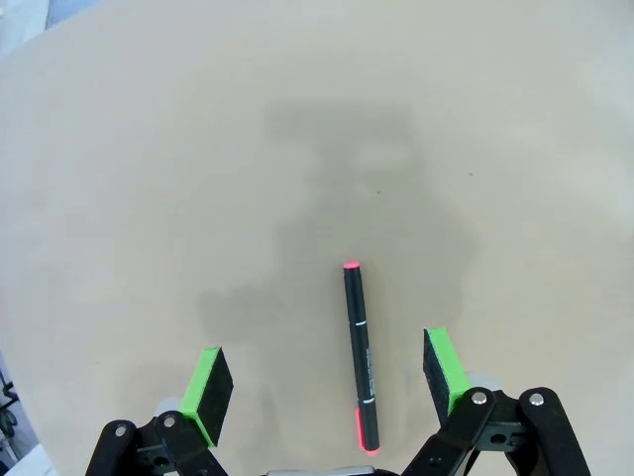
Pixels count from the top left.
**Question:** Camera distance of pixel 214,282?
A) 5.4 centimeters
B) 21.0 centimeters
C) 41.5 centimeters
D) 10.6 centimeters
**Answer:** B

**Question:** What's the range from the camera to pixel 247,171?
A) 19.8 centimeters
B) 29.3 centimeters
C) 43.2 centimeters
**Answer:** A

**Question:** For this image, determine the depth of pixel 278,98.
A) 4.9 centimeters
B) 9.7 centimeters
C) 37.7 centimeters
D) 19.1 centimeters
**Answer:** D

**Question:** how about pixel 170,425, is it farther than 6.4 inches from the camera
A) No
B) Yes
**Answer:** A

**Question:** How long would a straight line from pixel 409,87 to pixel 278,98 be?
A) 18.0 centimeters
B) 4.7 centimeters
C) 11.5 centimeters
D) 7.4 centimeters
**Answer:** D

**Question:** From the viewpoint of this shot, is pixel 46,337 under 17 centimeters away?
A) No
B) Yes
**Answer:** A

